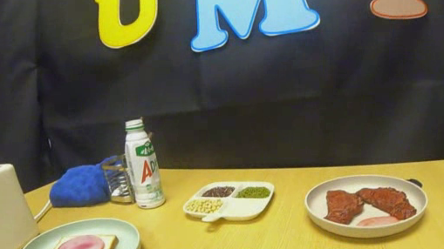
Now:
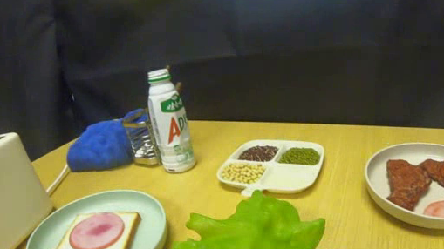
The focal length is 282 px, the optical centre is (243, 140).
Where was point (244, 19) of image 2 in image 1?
[208, 77]
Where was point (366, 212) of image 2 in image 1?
[307, 231]
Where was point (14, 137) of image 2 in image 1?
[9, 167]
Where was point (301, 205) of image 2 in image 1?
[252, 227]
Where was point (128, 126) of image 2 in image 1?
[107, 168]
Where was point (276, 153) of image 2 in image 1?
[233, 191]
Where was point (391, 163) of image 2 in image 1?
[330, 192]
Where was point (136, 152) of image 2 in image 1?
[113, 192]
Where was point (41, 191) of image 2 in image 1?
[30, 217]
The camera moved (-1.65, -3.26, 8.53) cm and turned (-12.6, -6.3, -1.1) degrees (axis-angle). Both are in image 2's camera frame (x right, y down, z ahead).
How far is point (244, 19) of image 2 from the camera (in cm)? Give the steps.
In image 1: (208, 77)
Lens distortion: too large to triangulate
Depth by eye ≈ 57.9 cm
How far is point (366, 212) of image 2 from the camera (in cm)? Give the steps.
In image 1: (307, 231)
Lens distortion: too large to triangulate
Depth by eye ≈ 30.7 cm
